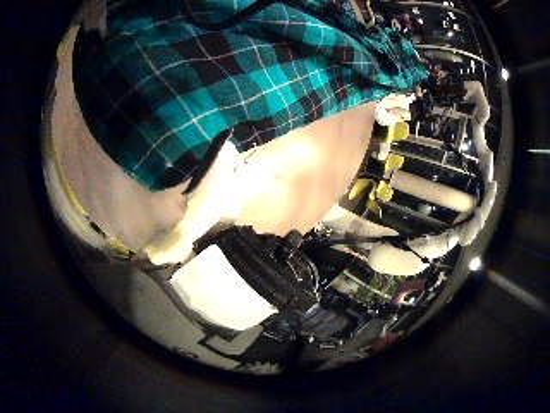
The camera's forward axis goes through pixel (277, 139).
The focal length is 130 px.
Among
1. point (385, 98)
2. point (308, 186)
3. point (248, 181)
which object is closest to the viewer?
point (248, 181)

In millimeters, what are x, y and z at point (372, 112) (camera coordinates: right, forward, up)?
(365, 424, 102)

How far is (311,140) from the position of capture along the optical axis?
24.3 centimetres

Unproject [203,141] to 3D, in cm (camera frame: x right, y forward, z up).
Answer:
(-6.3, 10.3, -0.2)

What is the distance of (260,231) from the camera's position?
0.211 m

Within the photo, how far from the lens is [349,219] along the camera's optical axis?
368 millimetres

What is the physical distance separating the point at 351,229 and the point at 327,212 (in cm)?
12.6

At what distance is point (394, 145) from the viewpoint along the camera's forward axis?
9.775 feet

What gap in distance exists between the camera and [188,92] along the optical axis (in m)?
0.074

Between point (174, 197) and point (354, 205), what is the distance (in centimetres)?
391.1

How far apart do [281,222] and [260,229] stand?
0.048 metres

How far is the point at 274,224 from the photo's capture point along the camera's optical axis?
22.8 cm

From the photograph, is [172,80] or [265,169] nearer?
[172,80]

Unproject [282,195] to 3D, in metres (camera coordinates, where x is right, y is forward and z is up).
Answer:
(0.010, 0.225, -0.102)

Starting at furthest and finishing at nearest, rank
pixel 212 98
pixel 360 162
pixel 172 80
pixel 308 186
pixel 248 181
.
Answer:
pixel 360 162 > pixel 308 186 > pixel 248 181 > pixel 212 98 > pixel 172 80

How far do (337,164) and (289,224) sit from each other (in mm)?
191

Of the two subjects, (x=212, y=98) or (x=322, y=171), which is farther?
(x=322, y=171)

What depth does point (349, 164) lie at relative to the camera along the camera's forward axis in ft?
1.202

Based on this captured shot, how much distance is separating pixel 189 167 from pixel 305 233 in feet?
1.116

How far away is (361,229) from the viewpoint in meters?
0.319

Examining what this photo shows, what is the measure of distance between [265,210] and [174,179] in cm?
16.1

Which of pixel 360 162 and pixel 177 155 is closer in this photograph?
pixel 177 155

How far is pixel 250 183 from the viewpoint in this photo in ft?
0.600
